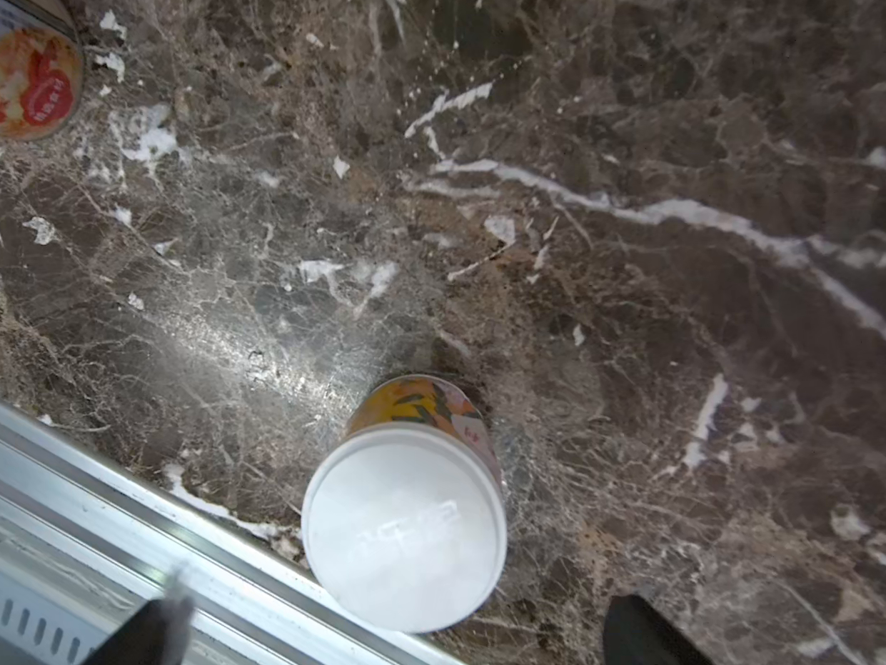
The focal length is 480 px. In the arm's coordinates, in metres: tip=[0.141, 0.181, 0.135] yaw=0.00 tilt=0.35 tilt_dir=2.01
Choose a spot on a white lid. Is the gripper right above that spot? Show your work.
White lid: at (403, 518)
Going straight down, the gripper lands at: (417, 500)
Gap right in the image ≈ -0.004 m
Gap up in the image ≈ -0.006 m
Image right, in the arm's axes = (cos(yaw), sin(yaw)) = (cos(0.00), sin(0.00)) = (1.000, 0.000)
Image up, in the arm's axes = (-sin(yaw), cos(yaw)) = (0.000, 1.000)
Move = gap right × image right + gap up × image up = -0.004 × (1.000, 0.000) + (-0.006) × (0.000, 1.000) = (-0.004, -0.006) m
Target = tip + move = (0.141, 0.181) + (-0.004, -0.006) = (0.137, 0.175) m
Length of the move = √((-0.004)² + (-0.006)²) = 0.007 m
Lined up (within 0.02 m)? 0.007 < 0.02, so yes
